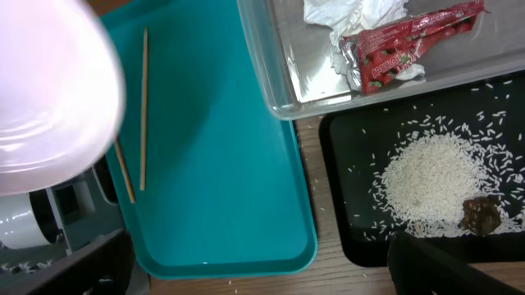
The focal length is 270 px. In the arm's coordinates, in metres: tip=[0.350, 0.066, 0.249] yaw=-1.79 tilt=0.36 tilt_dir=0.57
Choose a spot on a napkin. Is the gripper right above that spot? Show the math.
Napkin: pixel (344, 17)
Spot straight below the gripper: (314, 140)
Error right in the picture ≈ 0.030 m
Error up in the picture ≈ 0.137 m
Picture right, in the arm's axes = (cos(yaw), sin(yaw)) = (cos(-1.79), sin(-1.79)) = (-0.217, -0.976)
Picture up, in the arm's axes = (-sin(yaw), cos(yaw)) = (0.976, -0.217)
Move = error right * picture right + error up * picture up = 0.030 * (-0.217, -0.976) + 0.137 * (0.976, -0.217) = (0.127, -0.059) m
Goal = tip + move = (0.350, 0.066) + (0.127, -0.059) = (0.477, 0.007) m
Distance to move = sqrt(0.127^2 + (-0.059)^2) = 0.140 m
Lined up (within 0.02 m)? 0.140 >= 0.02, so no
